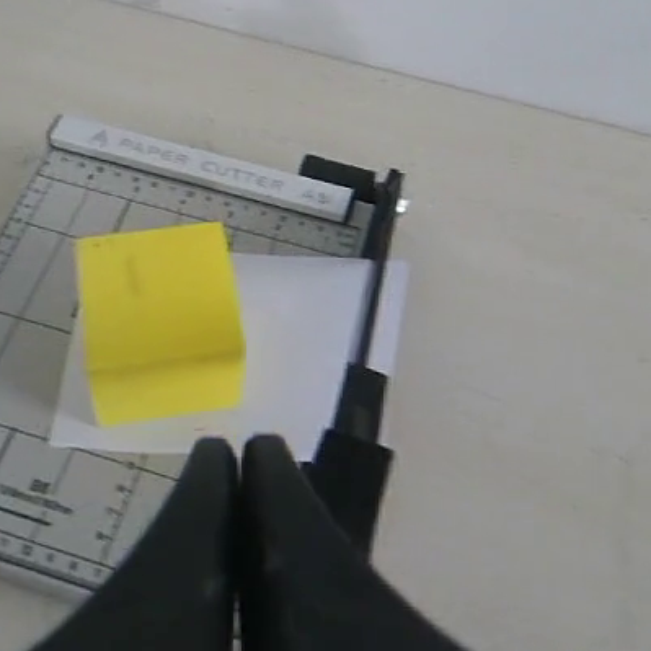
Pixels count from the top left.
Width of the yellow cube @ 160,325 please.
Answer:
Approx. 5.9 cm
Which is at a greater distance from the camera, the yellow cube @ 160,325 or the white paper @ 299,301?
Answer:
The white paper
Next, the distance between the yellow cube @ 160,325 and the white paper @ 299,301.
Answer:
Approx. 9.7 cm
